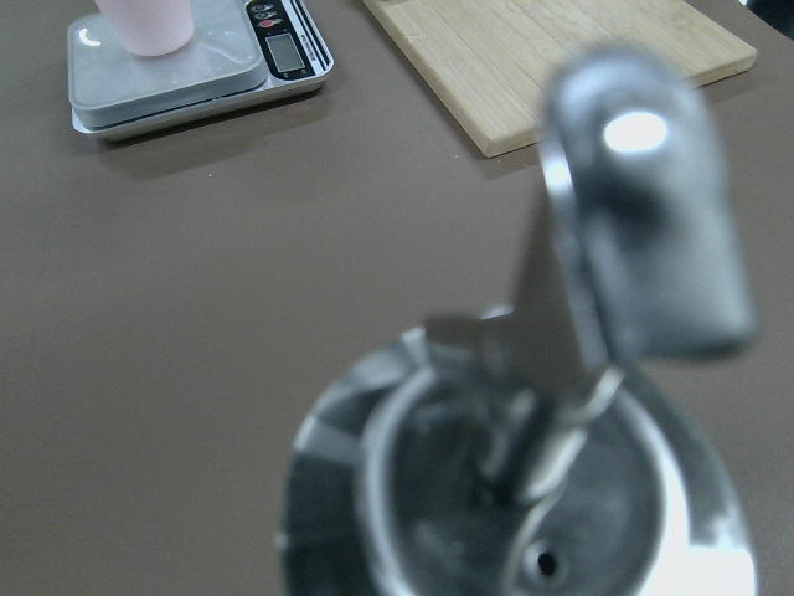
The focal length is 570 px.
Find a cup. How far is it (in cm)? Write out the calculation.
Location: (153, 27)
Endpoints: (112, 27), (192, 27)
Size in pixels = 192 − 112 = 80 px
True size ≈ 5.8 cm
Depth = focal length × true size / size in pixels = 570 × 5.8 / 80 = 41.3 cm
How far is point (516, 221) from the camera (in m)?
0.377
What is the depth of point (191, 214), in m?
0.397
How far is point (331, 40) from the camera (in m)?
0.517
